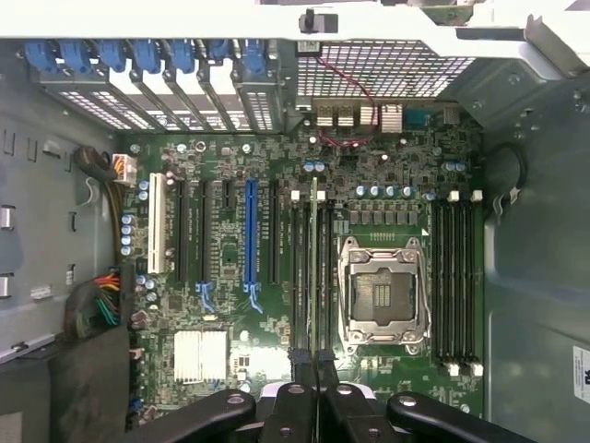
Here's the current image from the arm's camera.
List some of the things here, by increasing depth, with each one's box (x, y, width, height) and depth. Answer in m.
blue plastic clip: [133, 40, 28, 34]; 0.203 m
blue plastic clip: [169, 40, 26, 34]; 0.203 m
blue plastic clip: [25, 40, 35, 34]; 0.203 m
blue plastic clip: [98, 40, 28, 33]; 0.203 m
blue plastic clip: [59, 40, 33, 34]; 0.204 m
blue plastic clip: [242, 40, 24, 36]; 0.205 m
blue plastic clip: [209, 40, 21, 22]; 0.206 m
red wire: [316, 57, 61, 91]; 0.246 m
blue plastic clip: [195, 282, 20, 31]; 0.308 m
white expansion slot: [148, 174, 18, 100]; 0.311 m
blue expansion slot: [243, 179, 20, 135]; 0.312 m
black RAM slot: [174, 180, 16, 103]; 0.317 m
black RAM slot: [431, 202, 13, 161]; 0.318 m
black RAM slot: [290, 207, 14, 141]; 0.319 m
black RAM slot: [196, 181, 15, 101]; 0.319 m
black RAM slot: [466, 204, 10, 156]; 0.320 m
black RAM slot: [268, 180, 12, 104]; 0.320 m
black RAM slot: [221, 180, 14, 30]; 0.321 m
black RAM slot: [324, 205, 10, 145]; 0.321 m
green motherboard: [122, 110, 362, 310]; 0.322 m

